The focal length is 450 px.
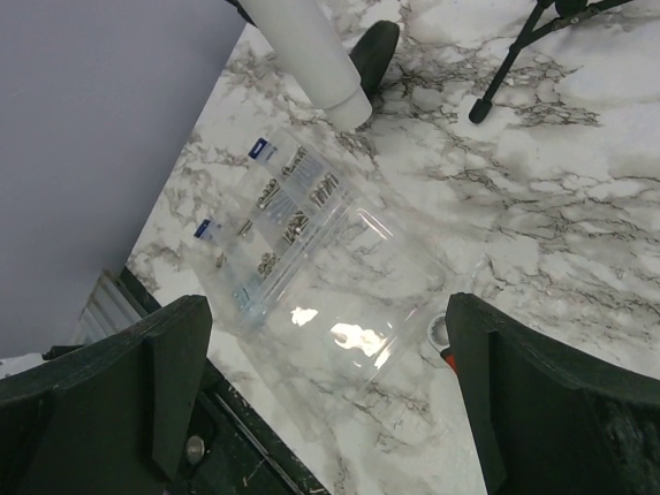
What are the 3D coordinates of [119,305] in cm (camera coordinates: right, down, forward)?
(-32.0, 8.9, 69.6)

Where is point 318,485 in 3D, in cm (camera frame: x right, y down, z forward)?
(-1.0, 21.4, 40.6)

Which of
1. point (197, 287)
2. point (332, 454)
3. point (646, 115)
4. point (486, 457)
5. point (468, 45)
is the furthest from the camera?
point (197, 287)

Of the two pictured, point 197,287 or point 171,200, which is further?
point 171,200

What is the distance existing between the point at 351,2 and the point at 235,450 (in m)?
0.539

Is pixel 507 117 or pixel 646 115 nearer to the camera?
pixel 646 115

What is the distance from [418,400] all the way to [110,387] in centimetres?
31.8

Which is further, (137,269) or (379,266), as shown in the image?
(137,269)

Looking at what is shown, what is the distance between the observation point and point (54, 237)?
67.8cm

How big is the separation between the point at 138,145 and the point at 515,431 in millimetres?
721

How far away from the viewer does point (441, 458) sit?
346mm

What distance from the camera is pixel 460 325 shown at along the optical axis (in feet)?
0.443

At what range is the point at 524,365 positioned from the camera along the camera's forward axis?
8.6cm

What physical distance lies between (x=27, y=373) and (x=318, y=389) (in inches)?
14.35

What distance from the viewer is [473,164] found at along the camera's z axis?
1.298 feet

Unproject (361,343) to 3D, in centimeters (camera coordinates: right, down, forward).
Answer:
(2.9, 8.9, 41.7)

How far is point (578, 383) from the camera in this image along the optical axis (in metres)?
0.071

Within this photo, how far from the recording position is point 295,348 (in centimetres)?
46.3

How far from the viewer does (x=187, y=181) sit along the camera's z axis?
673 millimetres

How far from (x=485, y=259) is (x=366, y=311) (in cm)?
11.9

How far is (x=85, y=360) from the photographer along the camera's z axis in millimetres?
92

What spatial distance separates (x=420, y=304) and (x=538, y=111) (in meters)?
0.192

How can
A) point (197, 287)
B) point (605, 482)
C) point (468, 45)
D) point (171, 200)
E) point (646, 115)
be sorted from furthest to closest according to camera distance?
point (171, 200)
point (197, 287)
point (468, 45)
point (646, 115)
point (605, 482)
